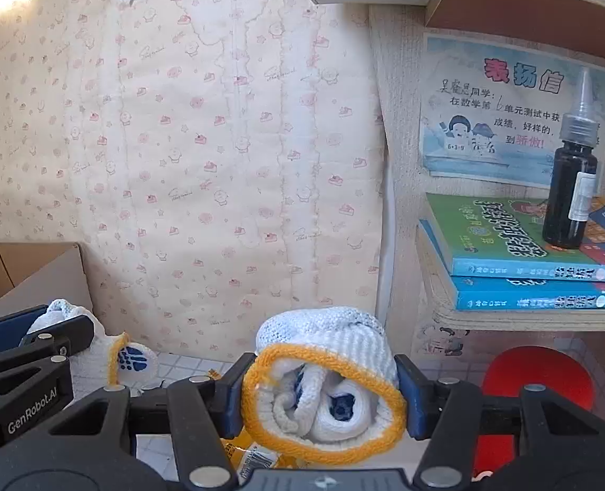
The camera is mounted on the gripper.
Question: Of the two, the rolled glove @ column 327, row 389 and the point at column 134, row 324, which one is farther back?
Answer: The point at column 134, row 324 sits farther back.

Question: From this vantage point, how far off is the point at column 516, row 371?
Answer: 0.203 m or so.

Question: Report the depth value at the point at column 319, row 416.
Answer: 0.107 m, roughly.

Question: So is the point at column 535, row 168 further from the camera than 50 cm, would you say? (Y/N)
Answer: N

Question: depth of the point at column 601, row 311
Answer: About 0.143 m from the camera.

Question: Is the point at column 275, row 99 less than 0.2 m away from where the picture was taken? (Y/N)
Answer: N

